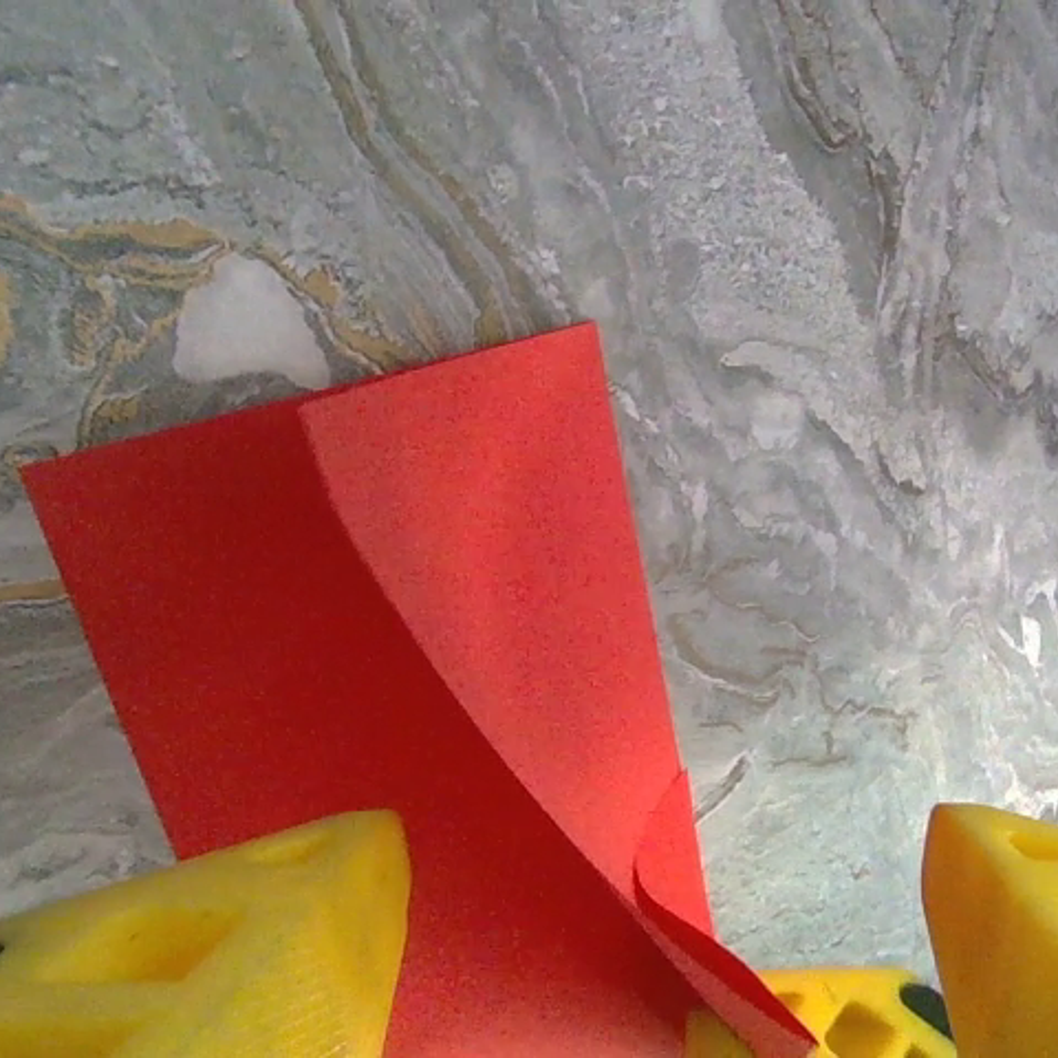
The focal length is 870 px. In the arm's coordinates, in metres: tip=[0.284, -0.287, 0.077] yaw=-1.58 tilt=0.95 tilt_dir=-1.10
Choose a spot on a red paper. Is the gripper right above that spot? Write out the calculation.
Red paper: pixel (362, 596)
Going straight down, the gripper lands at: (375, 754)
Gap right in the picture ≈ -0.003 m
Gap up in the picture ≈ 0.024 m
Picture right, in the arm's axes = (cos(yaw), sin(yaw)) = (cos(-1.58), sin(-1.58)) = (-0.009, -1.000)
Picture up, in the arm's axes = (-sin(yaw), cos(yaw)) = (1.000, -0.009)
Move = gap right × picture right + gap up × picture up = -0.003 × (-0.009, -1.000) + 0.024 × (1.000, -0.009) = (0.024, 0.003) m
Goal = tip + move = (0.284, -0.287) + (0.024, 0.003) = (0.308, -0.284) m
Distance to move = √(0.024² + 0.003²) = 0.024 m
Lined up (within 0.02 m)? 0.024 ≥ 0.02, so no
